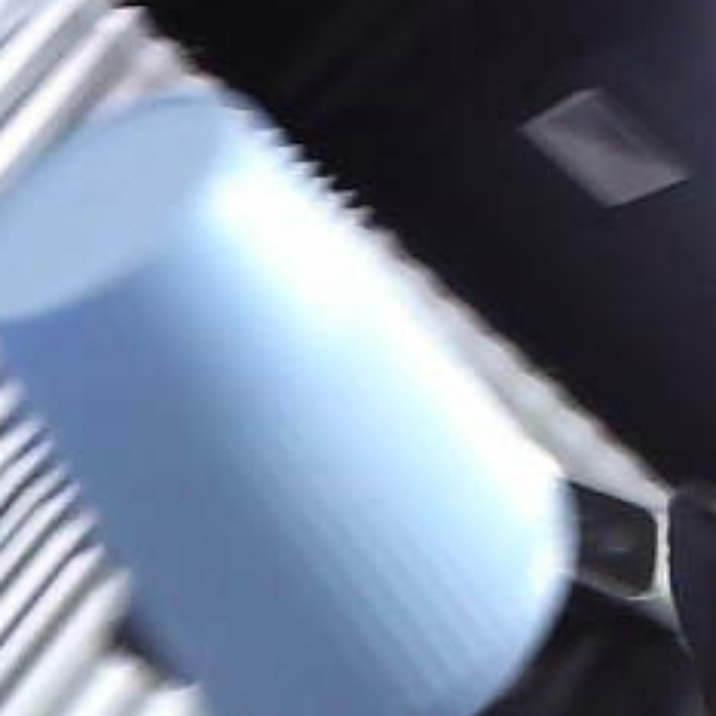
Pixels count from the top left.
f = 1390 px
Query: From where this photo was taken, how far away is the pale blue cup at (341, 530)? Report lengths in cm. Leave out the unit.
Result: 23.1
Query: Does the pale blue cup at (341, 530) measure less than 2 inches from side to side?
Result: Nope.
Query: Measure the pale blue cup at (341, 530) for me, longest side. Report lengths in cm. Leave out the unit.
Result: 13.0
